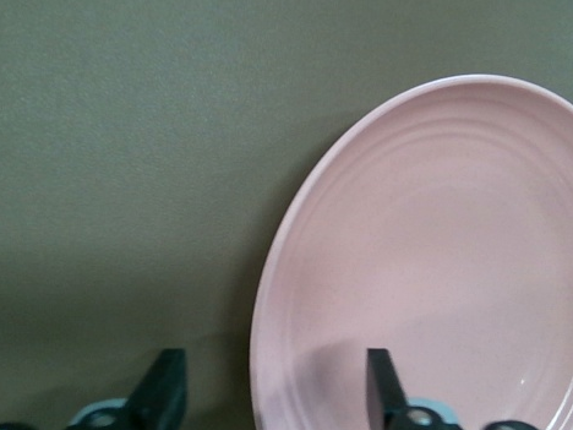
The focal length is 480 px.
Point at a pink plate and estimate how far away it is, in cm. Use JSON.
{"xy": [468, 235], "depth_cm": 20.6}
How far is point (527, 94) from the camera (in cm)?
19.1
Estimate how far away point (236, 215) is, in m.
0.170
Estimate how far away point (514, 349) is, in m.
0.215
